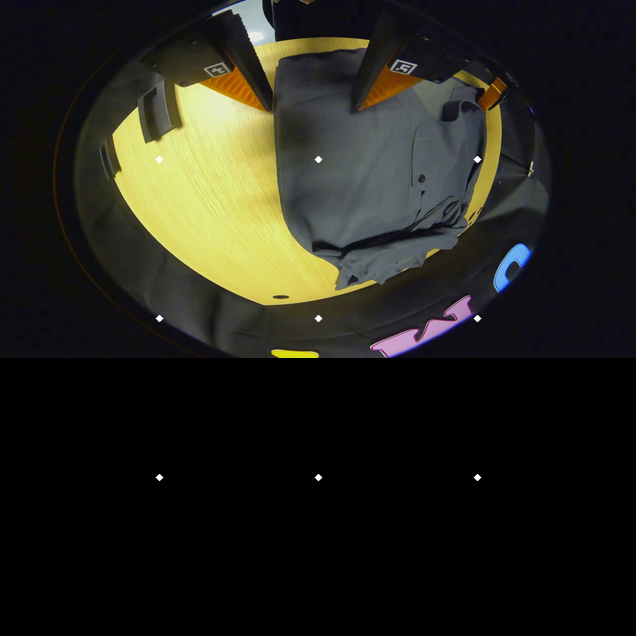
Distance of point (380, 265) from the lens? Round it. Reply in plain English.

The z-distance from the camera to point (380, 265) is 34 cm.

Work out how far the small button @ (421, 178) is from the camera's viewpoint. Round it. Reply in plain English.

Measured from the camera, the small button @ (421, 178) is 22 cm away.

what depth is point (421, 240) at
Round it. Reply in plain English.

Point (421, 240) is at a depth of 24 cm.

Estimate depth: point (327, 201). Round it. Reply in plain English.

The camera sees point (327, 201) at a depth of 21 cm.

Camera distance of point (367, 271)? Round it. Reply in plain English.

From the lens, point (367, 271) is about 34 cm away.

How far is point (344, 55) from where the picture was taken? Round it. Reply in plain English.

From the viewpoint of this photo, point (344, 55) is 13 cm away.

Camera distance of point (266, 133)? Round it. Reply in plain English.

Along the camera's viewing axis, point (266, 133) is 16 cm out.

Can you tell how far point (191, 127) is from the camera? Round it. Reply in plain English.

The z-distance from the camera to point (191, 127) is 14 cm.

